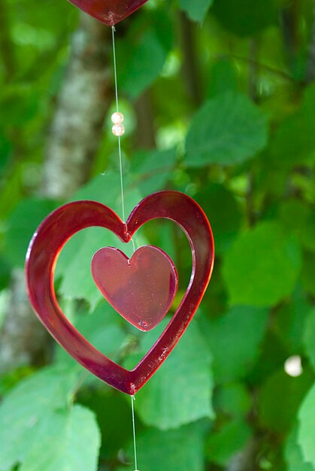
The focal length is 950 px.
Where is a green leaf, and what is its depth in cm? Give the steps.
Location: (178, 384)
Opposite edges: (160, 429), (199, 330)
Size in the image = sqrt((199 - 160)^2 + (429 - 330)^2) = 106 px
Real size: about 5.5 cm
Distance = focal length * real size / size in the image = 950 * 5.5 / 106 = 49.3 cm
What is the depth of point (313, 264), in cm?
56.1
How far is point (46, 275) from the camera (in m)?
0.36
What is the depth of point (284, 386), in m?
0.56
